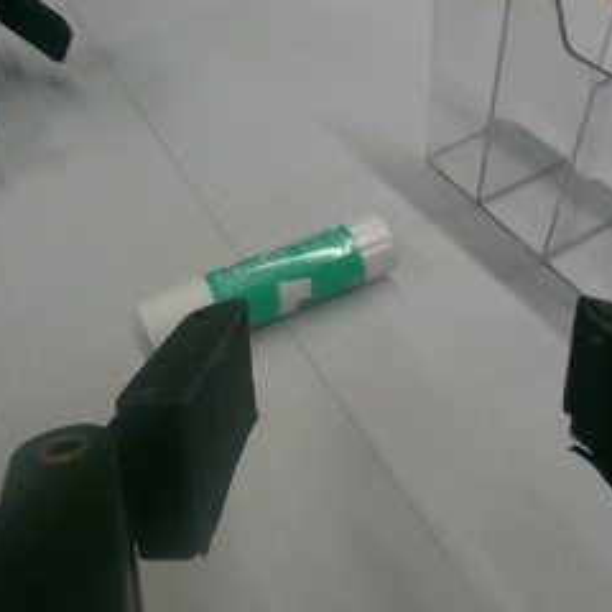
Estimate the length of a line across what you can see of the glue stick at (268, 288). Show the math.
Physical size ~ 2.3 cm
Edge pixels: (257, 257), (279, 317)
Size in the image = sqrt((279 - 257)**2 + (317 - 257)**2) = 64 px
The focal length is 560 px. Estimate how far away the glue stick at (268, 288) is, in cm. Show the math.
Distance = focal length * physical size / size in the image = 560 * 2.3 / 64 = 20.1 cm
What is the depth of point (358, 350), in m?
0.21
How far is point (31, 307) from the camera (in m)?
0.23
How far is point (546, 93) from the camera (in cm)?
18.3
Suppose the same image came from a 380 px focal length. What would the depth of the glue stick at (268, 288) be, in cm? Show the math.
Distance = focal length * physical size / size in the image = 380 * 2.3 / 64 = 13.7 cm
